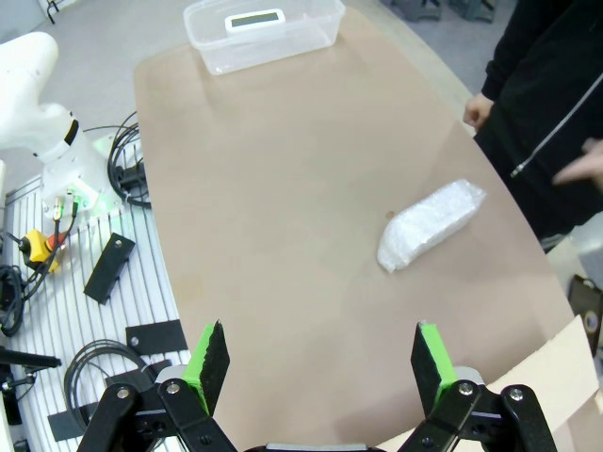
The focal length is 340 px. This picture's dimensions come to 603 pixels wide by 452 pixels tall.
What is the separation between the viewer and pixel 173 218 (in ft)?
1.745

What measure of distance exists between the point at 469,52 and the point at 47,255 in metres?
2.609

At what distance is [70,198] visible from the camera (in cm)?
64.0

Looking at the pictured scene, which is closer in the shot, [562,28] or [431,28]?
[562,28]

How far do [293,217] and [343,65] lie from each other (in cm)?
37.5

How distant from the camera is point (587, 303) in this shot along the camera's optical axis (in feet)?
4.275

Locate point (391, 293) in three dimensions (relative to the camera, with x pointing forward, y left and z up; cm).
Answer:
(48.0, -13.0, -8.6)

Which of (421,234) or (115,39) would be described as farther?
(115,39)

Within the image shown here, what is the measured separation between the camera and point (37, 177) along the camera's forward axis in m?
0.742

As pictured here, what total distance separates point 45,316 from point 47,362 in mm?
201

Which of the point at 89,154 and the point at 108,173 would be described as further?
the point at 108,173

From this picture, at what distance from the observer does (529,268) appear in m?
0.487

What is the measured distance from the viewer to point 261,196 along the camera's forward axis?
545 millimetres

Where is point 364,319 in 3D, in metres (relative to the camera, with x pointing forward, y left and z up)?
(0.466, -0.088, -0.121)

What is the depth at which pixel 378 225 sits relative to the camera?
52.2 cm

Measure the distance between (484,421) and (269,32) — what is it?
26.60 inches

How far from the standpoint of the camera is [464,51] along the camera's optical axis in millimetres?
1997

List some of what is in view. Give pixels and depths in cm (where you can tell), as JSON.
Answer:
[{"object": "wrapped clock", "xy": [431, 224], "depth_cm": 43.8}, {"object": "unwrapped white clock", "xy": [255, 19], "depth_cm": 67.5}, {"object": "clear plastic bin", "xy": [209, 46]}]
